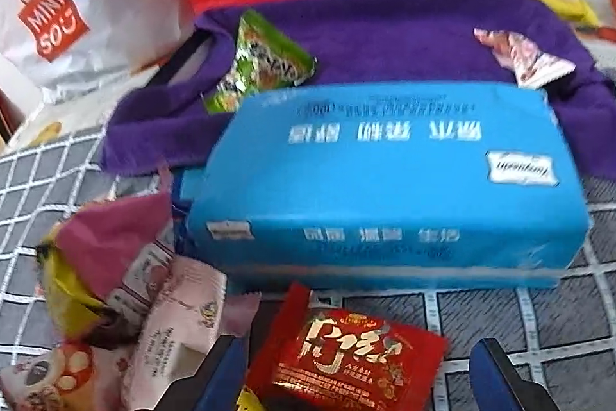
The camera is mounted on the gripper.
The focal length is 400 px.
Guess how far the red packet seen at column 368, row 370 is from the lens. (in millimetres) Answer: ~135 mm.
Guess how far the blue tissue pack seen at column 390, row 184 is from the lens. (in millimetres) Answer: ~139 mm.
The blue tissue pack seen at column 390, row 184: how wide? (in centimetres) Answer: ~9 cm.
